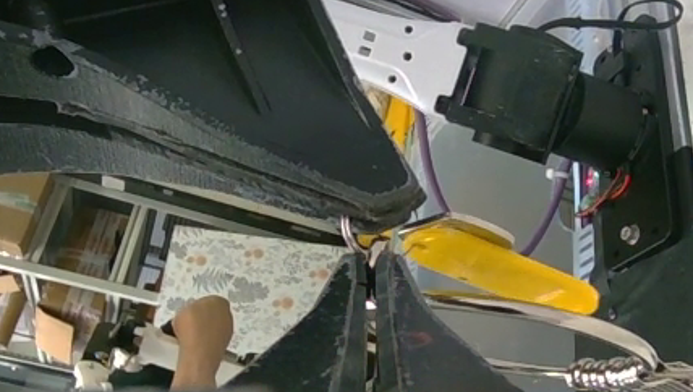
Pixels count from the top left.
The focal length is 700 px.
[request] Say how far the point at column 167, row 240 is from the point at column 337, row 67.
1: 2884 mm 2: 932 mm 3: 1640 mm 4: 5074 mm
[reply] 1
[request] At what distance from the camera does the point at column 337, row 67 appear?
1: 345 mm 2: 81 mm 3: 167 mm 4: 713 mm
[reply] 3
[request] Who is nearer to the camera, the point at column 391, row 298 or the point at column 76, row 250?
1: the point at column 76, row 250 2: the point at column 391, row 298
[reply] 2
[request] If you measured straight from the point at column 101, row 123 to the point at column 530, row 203 with a ruler, what would you get?
1: 529 mm 2: 1055 mm
[reply] 1
[request] How far would I have to move to get from the point at column 76, row 250 to the point at column 49, row 340 in a straight line?
1: 513 mm 2: 363 mm
[reply] 2
[request] How much further from the lens than the point at column 530, row 203 is the point at column 167, row 240?
1: 4415 mm 2: 2304 mm 3: 1202 mm 4: 8462 mm
[reply] 2
[request] What depth would a depth sensor at the camera report for the point at column 101, row 123?
1: 167 mm 2: 102 mm
[reply] 1
[request] depth of the point at column 49, row 340
1: 10856 mm 2: 5487 mm 3: 2773 mm
[reply] 3
